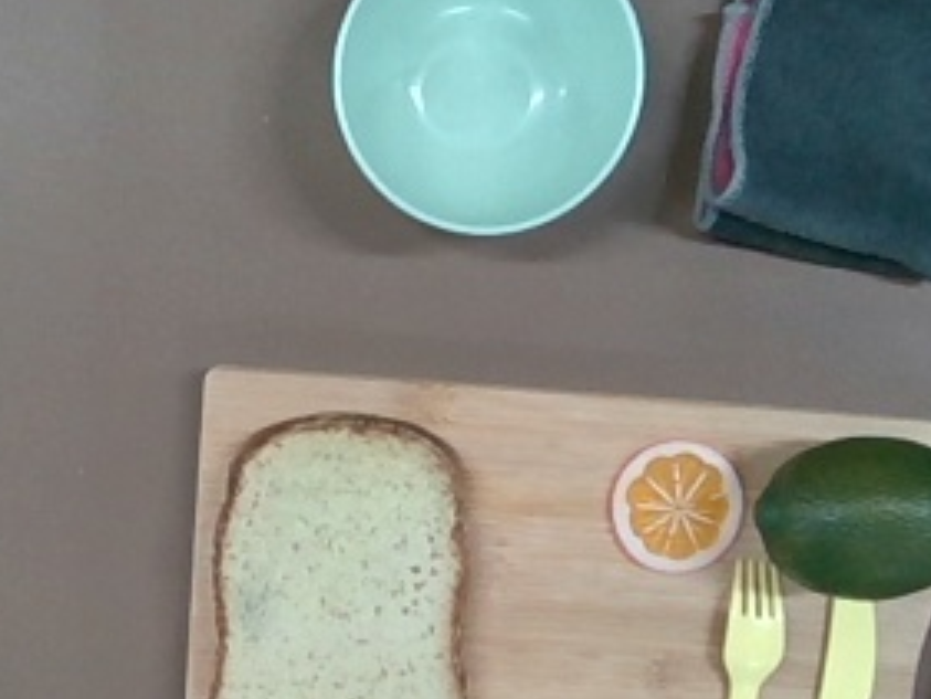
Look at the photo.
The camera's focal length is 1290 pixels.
- Is the orange slice at <674, 495> slimmer than 0.1 m? (yes/no)
- yes
- Which way should someone move the orange slice at <674, 495> so it appears centred left-to-right in the photo, with the camera unchanged?
- left
